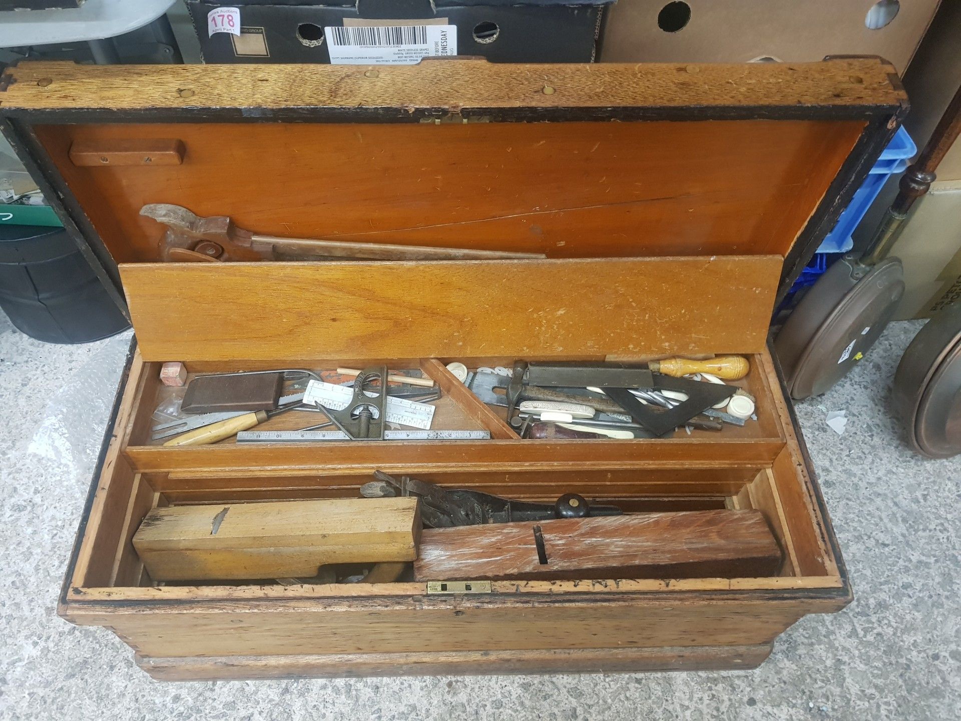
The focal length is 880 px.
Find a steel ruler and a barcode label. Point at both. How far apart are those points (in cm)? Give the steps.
Steel ruler: at (343, 435), depth ≈ 112.4 cm
Barcode label: at (389, 43), depth ≈ 94.2 cm
Gap in the image plane ≈ 44.1 cm
Depth gap = 112.4 - 94.2 = 18.2 cm
Distance = √(gap in the image plane² + depth gap²) = √(44.1² + 18.2²) = 47.7 cm
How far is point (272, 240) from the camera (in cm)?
105.2
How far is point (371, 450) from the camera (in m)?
1.09
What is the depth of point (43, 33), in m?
0.96
